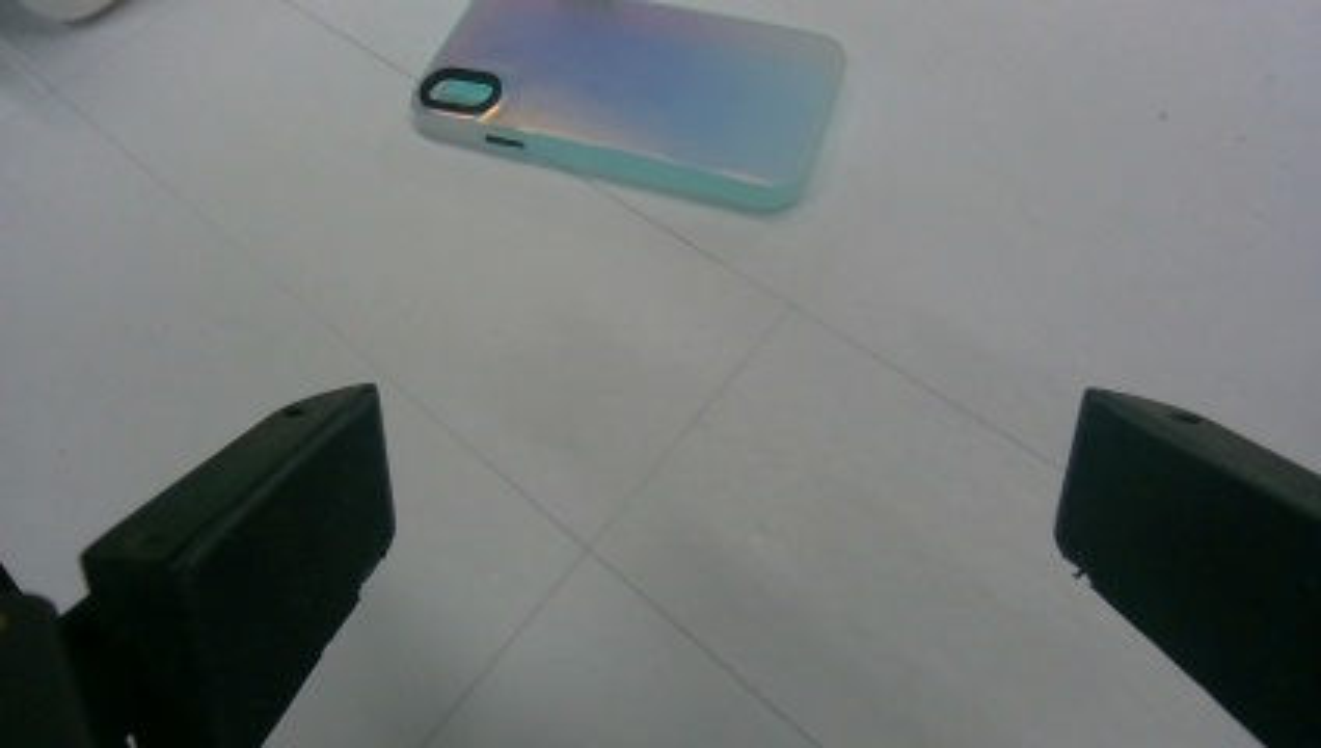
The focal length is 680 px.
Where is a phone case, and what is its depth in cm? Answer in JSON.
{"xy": [637, 91], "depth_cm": 23.4}
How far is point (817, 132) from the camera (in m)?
0.23
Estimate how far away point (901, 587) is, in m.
0.17
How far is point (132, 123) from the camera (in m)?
0.27
